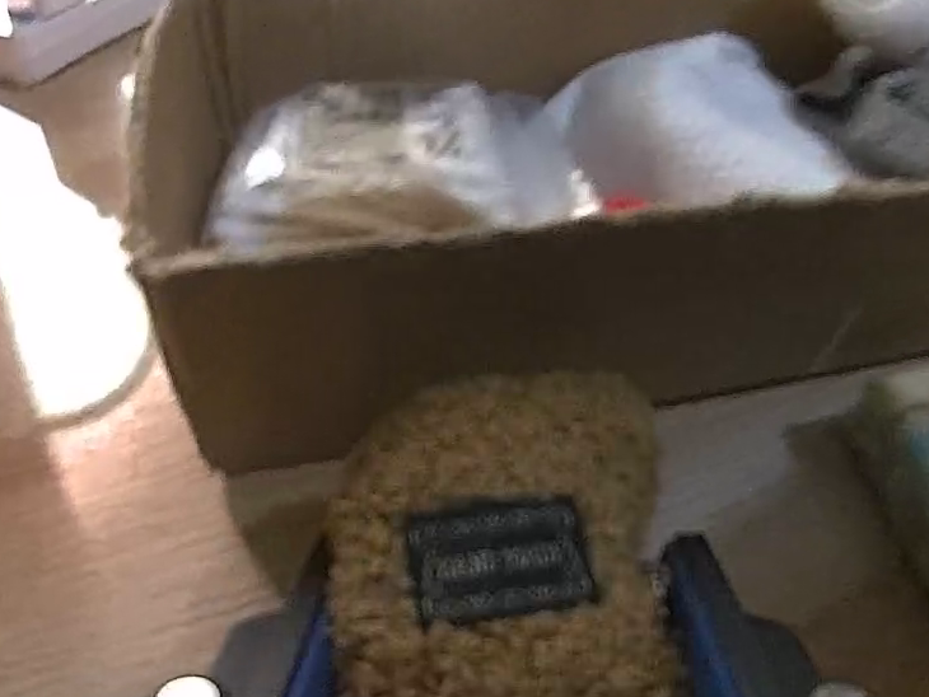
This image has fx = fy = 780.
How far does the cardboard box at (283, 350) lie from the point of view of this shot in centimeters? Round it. 13 cm.
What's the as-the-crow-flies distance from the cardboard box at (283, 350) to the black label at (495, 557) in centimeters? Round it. 5 cm.
